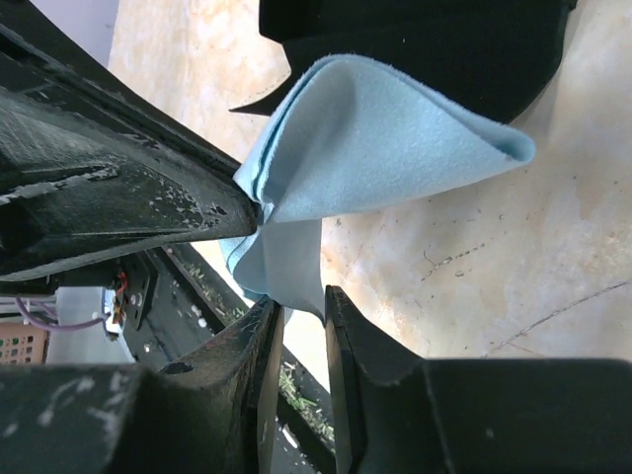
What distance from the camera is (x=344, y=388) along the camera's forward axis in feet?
0.266

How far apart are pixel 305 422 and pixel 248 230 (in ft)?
0.590

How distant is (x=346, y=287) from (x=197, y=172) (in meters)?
0.126

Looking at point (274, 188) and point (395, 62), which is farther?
point (395, 62)

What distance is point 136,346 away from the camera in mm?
401

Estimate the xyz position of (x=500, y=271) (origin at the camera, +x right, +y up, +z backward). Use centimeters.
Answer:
(7.1, -1.2, -14.8)

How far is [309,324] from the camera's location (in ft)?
0.735

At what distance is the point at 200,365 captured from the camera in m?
0.074

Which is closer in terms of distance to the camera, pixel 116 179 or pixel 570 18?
pixel 116 179

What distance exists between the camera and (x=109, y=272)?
1.391ft

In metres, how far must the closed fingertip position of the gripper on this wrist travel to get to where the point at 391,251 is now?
0.056

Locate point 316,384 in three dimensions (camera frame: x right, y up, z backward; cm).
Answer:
(0.0, -8.9, -23.8)

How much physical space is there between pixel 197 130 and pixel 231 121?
57 mm

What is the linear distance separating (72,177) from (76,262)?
0.090 ft

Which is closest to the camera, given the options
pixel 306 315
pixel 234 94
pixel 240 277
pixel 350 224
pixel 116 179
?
pixel 116 179

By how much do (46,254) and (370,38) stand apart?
0.545 feet

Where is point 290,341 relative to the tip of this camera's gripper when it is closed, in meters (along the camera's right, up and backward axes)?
(-0.011, -0.041, -0.085)

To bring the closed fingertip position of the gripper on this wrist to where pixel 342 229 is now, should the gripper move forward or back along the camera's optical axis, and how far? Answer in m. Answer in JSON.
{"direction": "forward", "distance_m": 0.061}

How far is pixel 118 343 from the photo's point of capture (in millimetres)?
451

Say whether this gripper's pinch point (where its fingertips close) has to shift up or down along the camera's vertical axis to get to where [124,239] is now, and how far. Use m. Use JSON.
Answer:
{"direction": "up", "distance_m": 0.020}

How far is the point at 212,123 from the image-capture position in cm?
32.5

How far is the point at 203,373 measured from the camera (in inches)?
2.69

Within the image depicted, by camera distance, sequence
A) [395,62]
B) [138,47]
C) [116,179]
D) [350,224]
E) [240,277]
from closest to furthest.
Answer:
[116,179], [240,277], [395,62], [350,224], [138,47]

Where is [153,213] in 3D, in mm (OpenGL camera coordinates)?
(-43, 7, -102)

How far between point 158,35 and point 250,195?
17.05 inches

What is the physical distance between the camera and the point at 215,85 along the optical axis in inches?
12.83
